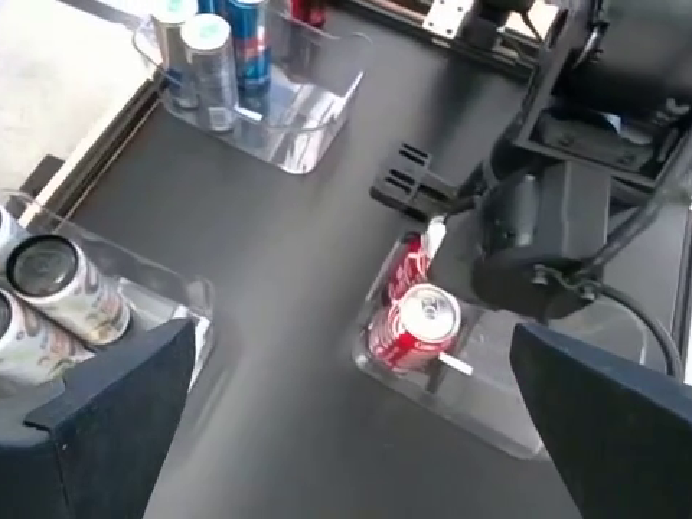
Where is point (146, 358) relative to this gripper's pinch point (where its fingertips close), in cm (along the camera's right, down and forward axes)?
(-3.7, -0.3, -3.0)

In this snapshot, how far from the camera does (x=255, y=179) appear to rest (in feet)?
1.93

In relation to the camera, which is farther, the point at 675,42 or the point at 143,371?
the point at 675,42

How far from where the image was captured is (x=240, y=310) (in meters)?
0.52

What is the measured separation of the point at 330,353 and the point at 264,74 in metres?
0.38

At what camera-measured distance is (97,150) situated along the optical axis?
0.55 meters

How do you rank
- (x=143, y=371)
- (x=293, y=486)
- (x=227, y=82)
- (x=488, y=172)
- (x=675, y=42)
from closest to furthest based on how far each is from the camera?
(x=143, y=371), (x=675, y=42), (x=488, y=172), (x=293, y=486), (x=227, y=82)

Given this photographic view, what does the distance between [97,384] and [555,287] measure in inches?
9.48

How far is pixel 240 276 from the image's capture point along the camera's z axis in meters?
0.54

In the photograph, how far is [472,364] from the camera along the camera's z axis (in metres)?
0.54

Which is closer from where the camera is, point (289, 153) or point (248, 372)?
point (248, 372)

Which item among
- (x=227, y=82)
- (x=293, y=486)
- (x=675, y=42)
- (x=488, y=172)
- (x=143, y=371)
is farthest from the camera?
(x=227, y=82)

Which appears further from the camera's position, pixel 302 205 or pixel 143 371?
pixel 302 205

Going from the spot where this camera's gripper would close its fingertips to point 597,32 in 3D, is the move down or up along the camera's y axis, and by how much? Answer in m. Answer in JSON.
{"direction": "up", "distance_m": 0.123}

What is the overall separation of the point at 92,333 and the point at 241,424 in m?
0.17

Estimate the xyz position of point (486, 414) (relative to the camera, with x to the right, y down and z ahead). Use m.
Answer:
(0.151, 0.169, 0.516)

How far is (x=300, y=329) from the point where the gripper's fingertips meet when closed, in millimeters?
420

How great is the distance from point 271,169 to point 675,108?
446 millimetres

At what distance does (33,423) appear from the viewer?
0.06 meters

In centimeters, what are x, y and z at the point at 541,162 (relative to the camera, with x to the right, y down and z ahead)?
(10.4, -5.2, 25.8)

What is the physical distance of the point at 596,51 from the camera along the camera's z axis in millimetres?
222

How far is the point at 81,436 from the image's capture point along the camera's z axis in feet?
0.20

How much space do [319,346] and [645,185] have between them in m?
0.35

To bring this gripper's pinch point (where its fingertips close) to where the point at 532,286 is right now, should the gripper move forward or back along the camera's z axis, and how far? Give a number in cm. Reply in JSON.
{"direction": "forward", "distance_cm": 15.2}

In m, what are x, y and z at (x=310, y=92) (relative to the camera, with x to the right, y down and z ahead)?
(-0.051, -0.233, 0.654)

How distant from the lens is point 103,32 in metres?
1.68

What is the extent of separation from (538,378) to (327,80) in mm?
638
